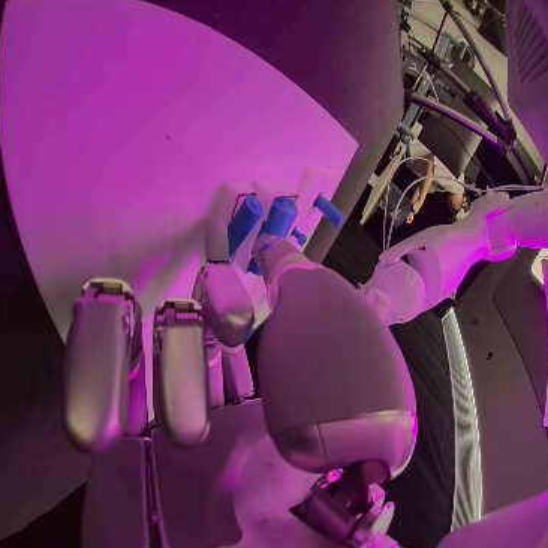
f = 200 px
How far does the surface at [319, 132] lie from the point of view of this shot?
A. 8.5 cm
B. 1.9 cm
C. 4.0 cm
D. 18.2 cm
D
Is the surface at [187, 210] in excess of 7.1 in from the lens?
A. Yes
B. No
B
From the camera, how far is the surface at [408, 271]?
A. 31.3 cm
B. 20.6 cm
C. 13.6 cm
A
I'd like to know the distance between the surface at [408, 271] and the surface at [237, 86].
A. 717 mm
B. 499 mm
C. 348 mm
C
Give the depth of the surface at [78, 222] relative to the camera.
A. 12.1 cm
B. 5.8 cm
B
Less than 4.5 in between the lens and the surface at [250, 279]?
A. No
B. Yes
A
